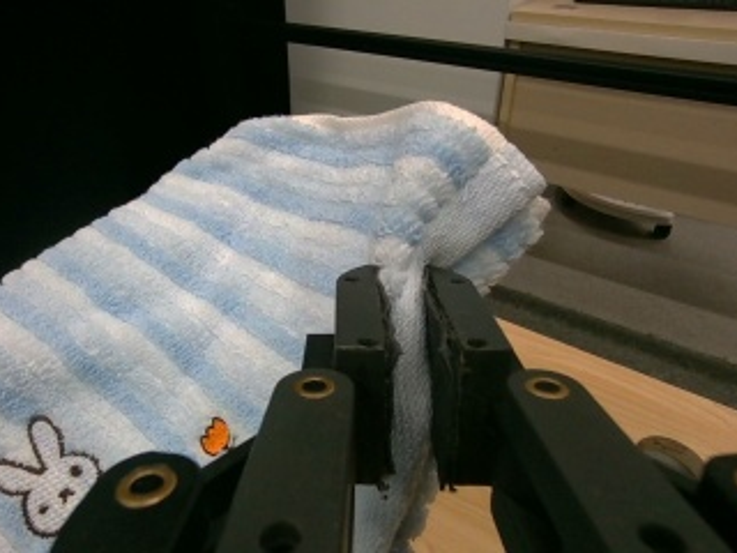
Question: Which is further into the scene, the towel at (249, 277) or the spot at (500, 65)?
Answer: the spot at (500, 65)

Question: Which is further into the scene, the spot at (201, 316) or the spot at (312, 38)?
Answer: the spot at (312, 38)

Question: Which is further into the scene, the spot at (10, 526) or the spot at (579, 275)?
Answer: the spot at (579, 275)

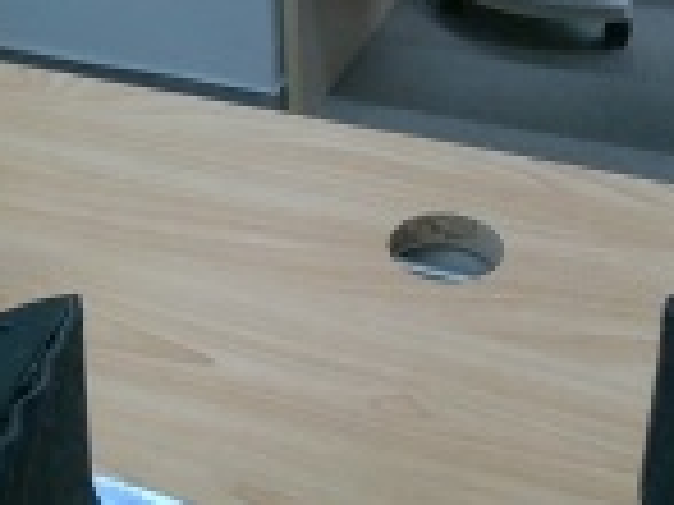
Question: Which is further into the scene, the spot at (662, 263) or the spot at (479, 11)?
Answer: the spot at (479, 11)

Question: Which is further into the scene, the spot at (405, 172) or the spot at (217, 71)?
Answer: the spot at (217, 71)

Question: Which is further into the scene, the spot at (286, 199) or the spot at (570, 470)?
Answer: the spot at (286, 199)

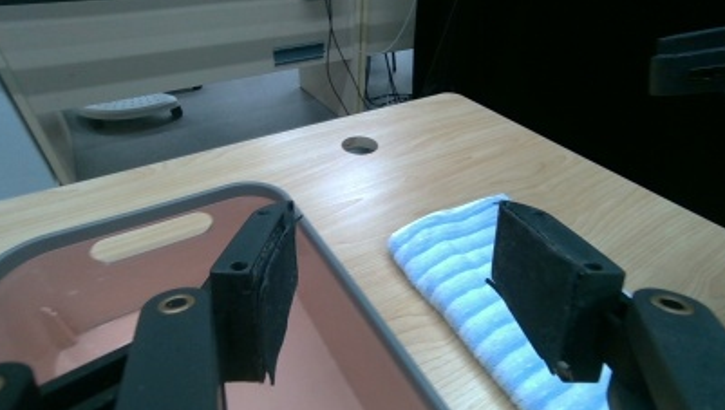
Question: Which is further into the scene, the towel at (476, 280) or the spot at (257, 391)?
Answer: the towel at (476, 280)

Question: Which is further into the scene, the spot at (62, 349) or the spot at (44, 93)?
Answer: the spot at (44, 93)

Question: Which is further into the scene, the spot at (29, 313) or the spot at (138, 18)?
Answer: the spot at (138, 18)

